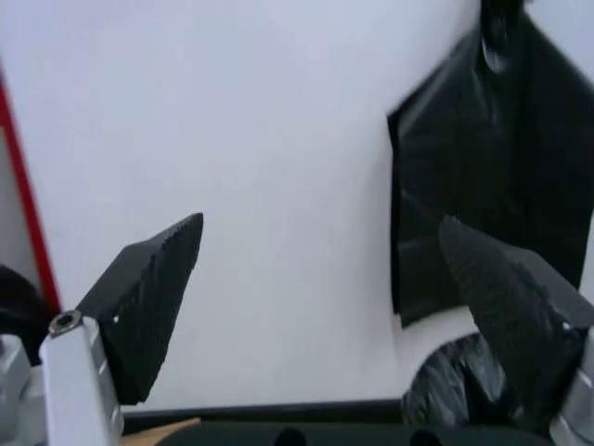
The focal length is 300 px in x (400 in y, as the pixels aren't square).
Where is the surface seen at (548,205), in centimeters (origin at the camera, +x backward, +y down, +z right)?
(-46.0, -2.2, 39.1)

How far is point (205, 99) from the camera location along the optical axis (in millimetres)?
466

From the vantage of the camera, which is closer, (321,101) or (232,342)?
(321,101)

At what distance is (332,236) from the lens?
51.5 centimetres

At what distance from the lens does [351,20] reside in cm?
43.9

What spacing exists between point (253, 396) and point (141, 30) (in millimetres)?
515

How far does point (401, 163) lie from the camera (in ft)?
1.440

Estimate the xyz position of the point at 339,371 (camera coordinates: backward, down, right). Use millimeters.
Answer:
(-577, 210, 85)

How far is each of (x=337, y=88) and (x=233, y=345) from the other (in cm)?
38.7

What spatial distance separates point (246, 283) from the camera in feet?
1.758

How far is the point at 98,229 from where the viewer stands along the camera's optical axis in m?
0.516

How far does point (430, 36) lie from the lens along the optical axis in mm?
443

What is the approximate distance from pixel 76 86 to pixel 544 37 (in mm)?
690

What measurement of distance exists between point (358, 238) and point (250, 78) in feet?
0.861

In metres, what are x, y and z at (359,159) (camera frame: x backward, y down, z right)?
(-0.485, -0.079, 0.105)

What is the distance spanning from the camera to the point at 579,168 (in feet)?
1.442

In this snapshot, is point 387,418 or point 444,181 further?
point 387,418

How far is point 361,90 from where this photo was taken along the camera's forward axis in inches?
18.17

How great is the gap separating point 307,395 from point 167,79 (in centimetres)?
49.1

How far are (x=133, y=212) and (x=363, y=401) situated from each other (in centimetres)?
50.4

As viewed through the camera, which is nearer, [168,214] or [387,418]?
[168,214]
